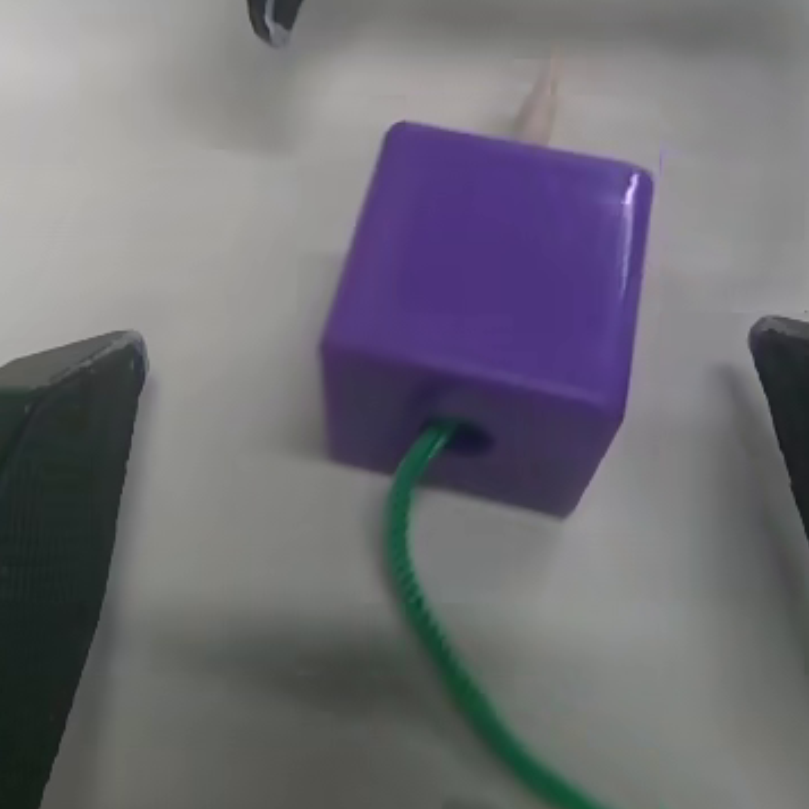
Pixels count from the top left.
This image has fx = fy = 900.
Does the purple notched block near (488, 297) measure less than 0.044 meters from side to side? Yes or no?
yes
